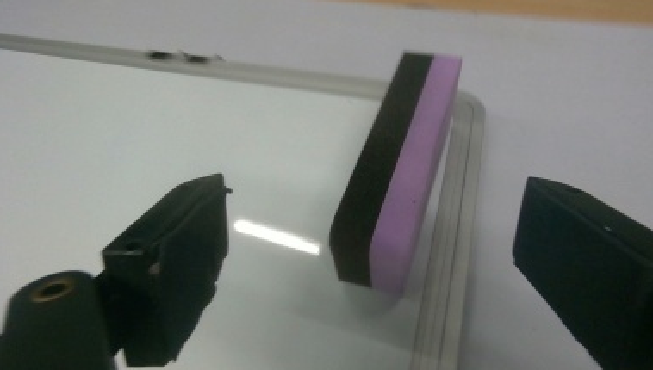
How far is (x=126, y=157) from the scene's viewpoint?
230mm

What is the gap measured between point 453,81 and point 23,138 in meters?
0.274

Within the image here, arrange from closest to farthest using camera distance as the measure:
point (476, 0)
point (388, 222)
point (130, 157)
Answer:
point (388, 222), point (130, 157), point (476, 0)

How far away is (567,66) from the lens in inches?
9.71

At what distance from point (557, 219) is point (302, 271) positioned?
120mm

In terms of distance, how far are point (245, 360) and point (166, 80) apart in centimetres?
20.2

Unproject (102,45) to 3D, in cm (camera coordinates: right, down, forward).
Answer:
(-19.3, -12.0, 32.1)

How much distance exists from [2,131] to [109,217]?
5.02 inches

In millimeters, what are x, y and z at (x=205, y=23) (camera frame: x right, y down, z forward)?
(-104, -141, 323)

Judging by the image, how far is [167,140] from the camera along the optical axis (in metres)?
0.235

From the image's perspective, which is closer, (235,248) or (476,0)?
(235,248)

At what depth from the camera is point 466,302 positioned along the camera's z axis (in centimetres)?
16.8

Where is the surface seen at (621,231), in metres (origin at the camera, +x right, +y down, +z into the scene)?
(0.053, 0.008, 0.066)

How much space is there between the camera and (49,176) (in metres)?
0.229

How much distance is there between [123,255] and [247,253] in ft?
0.407

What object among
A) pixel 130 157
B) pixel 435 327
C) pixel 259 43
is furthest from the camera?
pixel 259 43

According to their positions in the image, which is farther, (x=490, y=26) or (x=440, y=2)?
(x=440, y=2)

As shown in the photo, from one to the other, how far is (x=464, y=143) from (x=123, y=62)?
25.4cm

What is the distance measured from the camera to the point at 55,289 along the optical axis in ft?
0.206

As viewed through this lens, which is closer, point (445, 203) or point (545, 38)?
point (445, 203)

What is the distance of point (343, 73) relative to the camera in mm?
265

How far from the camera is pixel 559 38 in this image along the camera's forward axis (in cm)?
26.4

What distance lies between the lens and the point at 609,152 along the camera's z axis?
20.4 cm
